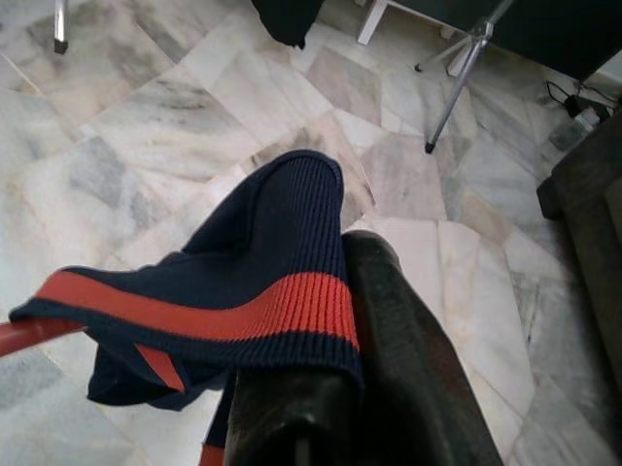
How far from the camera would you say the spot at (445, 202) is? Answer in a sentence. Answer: The depth of the spot at (445, 202) is 48.2 inches.
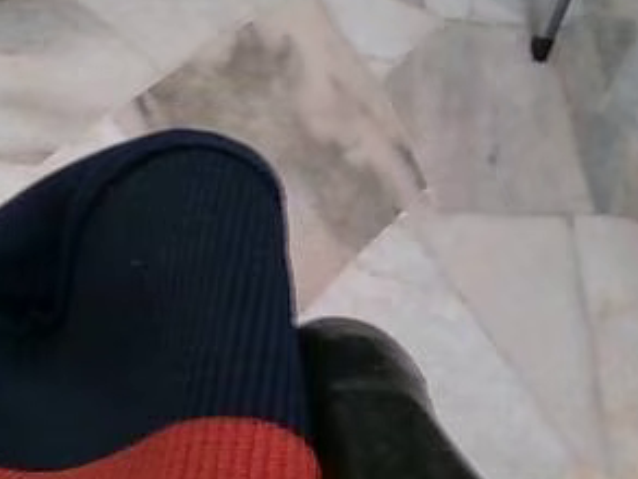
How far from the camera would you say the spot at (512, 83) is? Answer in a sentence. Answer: The depth of the spot at (512, 83) is 50.1 inches.
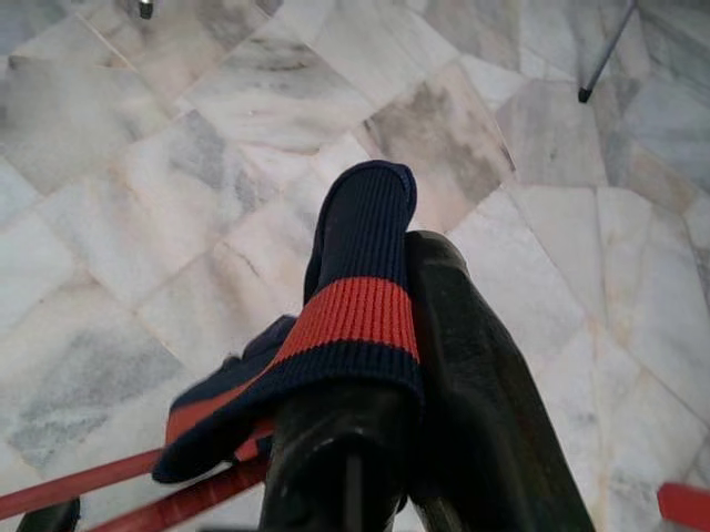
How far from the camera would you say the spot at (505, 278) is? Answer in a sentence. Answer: The depth of the spot at (505, 278) is 37.1 inches.
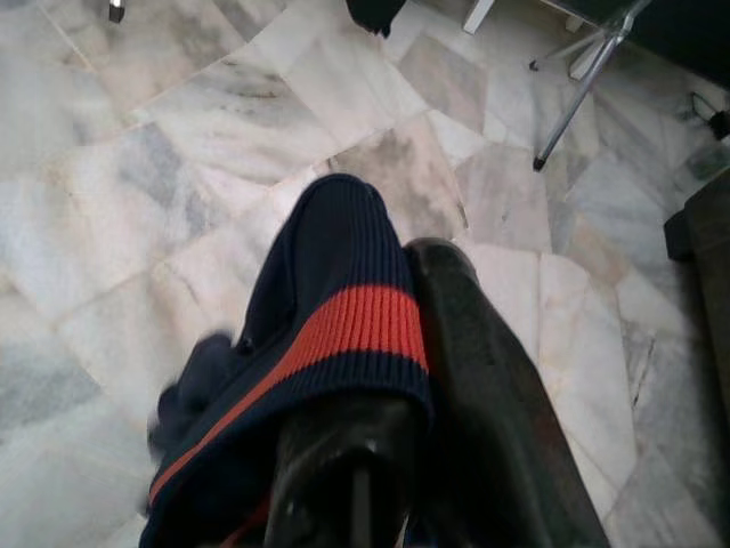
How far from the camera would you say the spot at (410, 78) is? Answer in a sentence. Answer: The depth of the spot at (410, 78) is 49.1 inches.
